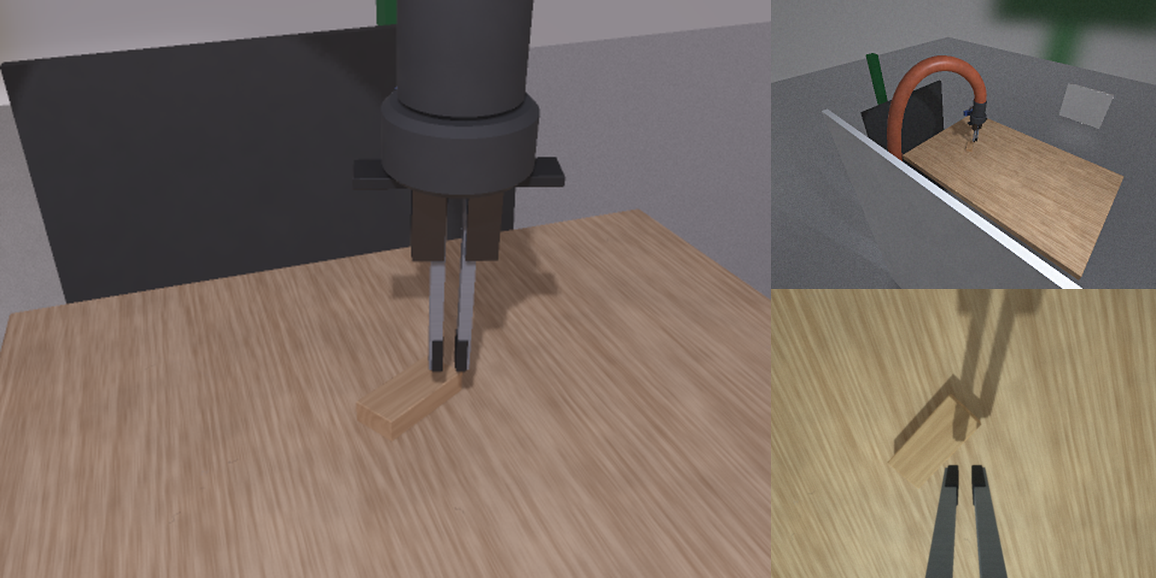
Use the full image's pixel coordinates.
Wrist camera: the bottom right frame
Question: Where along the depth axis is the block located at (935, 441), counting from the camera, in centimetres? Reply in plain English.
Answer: The block located at (935, 441) is at a depth of 15.6 centimetres.

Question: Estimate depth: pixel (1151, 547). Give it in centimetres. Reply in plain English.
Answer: Seen from the camera, pixel (1151, 547) lies at a depth of 18.9 centimetres.

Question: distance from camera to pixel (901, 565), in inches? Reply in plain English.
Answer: The camera is separated from pixel (901, 565) by 7.9 inches.

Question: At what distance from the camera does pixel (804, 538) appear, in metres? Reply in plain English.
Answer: Pixel (804, 538) lies at roughly 0.197 metres from the camera.

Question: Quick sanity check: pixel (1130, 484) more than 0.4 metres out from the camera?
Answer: nope

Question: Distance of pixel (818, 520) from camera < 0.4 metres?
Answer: yep

